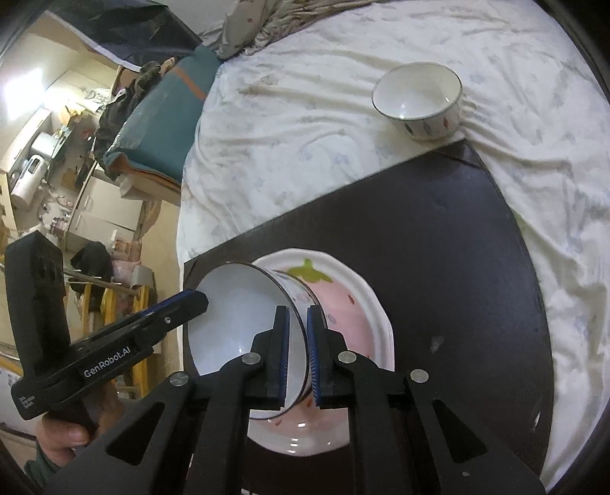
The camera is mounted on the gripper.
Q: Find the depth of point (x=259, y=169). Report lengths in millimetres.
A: 369 mm from the camera.
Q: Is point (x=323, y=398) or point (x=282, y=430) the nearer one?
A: That would be point (x=323, y=398).
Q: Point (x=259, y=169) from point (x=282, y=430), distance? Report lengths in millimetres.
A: They're about 366 mm apart.
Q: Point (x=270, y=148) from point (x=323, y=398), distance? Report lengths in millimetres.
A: It's about 386 mm.
